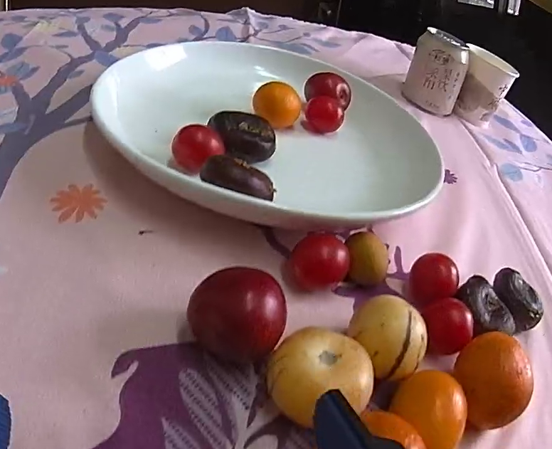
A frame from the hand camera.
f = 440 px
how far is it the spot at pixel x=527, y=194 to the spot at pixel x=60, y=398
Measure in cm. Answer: 43.7cm
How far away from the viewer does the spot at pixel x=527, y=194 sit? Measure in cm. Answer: 39.5cm
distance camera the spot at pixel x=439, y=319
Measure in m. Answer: 0.210m
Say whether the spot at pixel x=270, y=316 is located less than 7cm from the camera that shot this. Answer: Nope
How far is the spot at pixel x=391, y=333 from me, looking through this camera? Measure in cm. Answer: 18.0cm
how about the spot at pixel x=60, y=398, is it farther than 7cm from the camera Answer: Yep
